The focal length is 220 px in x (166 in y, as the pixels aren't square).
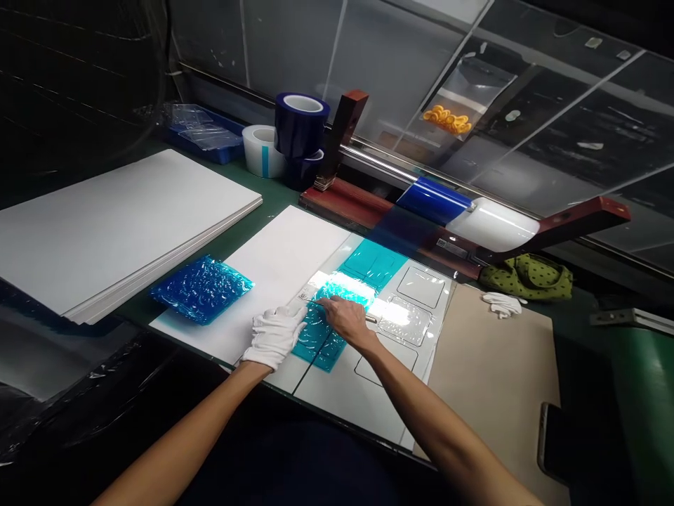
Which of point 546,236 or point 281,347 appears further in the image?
point 546,236

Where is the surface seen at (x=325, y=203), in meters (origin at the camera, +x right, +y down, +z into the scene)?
(-0.032, -0.187, 0.616)

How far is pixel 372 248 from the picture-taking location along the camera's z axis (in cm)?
59.9

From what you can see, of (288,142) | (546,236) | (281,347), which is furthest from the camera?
(288,142)

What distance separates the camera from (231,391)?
11.56 inches

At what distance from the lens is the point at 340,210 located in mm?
610

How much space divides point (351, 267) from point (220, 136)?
61.4cm

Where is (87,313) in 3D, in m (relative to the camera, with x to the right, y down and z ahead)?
(-0.447, 0.143, 0.366)

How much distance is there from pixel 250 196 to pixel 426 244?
502mm

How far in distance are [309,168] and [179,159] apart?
0.344 meters

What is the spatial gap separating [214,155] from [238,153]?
88 millimetres

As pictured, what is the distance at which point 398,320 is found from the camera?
1327 millimetres

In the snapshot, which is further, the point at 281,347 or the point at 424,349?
the point at 424,349

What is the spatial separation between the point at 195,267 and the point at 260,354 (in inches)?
10.00

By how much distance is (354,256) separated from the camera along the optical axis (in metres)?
0.580

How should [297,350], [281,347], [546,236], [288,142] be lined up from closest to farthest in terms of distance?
[281,347] < [297,350] < [546,236] < [288,142]

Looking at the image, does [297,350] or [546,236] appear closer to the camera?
[297,350]

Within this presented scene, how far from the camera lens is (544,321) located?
0.648m

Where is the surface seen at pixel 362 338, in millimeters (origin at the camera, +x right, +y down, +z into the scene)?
(42, 190, 367)

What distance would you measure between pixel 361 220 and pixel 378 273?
0.192 meters

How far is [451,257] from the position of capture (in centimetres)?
63.5

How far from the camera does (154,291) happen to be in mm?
389

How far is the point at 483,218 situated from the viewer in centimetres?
48.0
